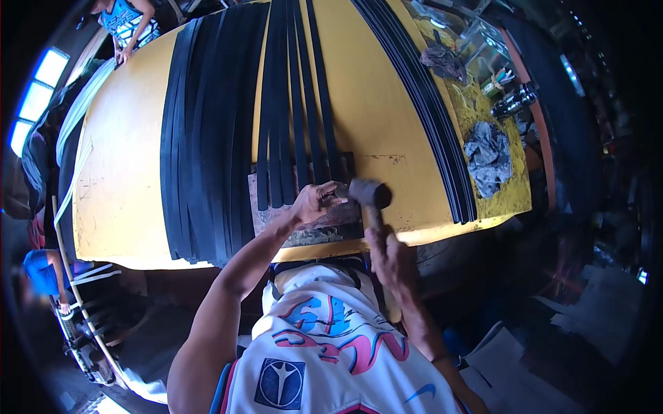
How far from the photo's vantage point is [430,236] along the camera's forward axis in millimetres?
614

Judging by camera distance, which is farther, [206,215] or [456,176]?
[456,176]

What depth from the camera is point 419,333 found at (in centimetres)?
34.6

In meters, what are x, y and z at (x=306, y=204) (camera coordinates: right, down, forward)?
(-0.050, -0.032, 0.484)

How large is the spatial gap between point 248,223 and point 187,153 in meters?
0.313

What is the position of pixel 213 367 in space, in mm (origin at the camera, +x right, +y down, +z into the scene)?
(-134, 173, 175)

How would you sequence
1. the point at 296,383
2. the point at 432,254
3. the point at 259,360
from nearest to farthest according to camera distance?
the point at 296,383 → the point at 259,360 → the point at 432,254

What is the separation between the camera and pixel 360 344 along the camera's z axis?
0.876 ft

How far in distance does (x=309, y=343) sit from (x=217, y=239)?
0.412 metres

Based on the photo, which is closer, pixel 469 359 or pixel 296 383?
pixel 296 383

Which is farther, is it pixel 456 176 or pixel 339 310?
pixel 456 176

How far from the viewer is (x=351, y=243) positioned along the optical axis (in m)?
0.607

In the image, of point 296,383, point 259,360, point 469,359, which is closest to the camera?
point 296,383

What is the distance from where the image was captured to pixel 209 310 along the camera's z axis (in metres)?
0.272

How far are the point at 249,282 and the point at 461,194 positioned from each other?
65.7 cm

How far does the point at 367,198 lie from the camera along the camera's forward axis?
0.340 metres

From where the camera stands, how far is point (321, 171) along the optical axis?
1.846ft

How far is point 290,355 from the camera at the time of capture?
213 mm

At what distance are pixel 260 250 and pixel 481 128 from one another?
2.708 ft

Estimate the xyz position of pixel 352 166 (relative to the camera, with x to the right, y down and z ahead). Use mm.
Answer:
(68, -147, 586)

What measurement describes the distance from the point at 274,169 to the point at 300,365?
19.15 inches

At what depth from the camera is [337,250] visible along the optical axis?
24.20 inches

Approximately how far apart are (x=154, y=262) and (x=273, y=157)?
2.197 ft
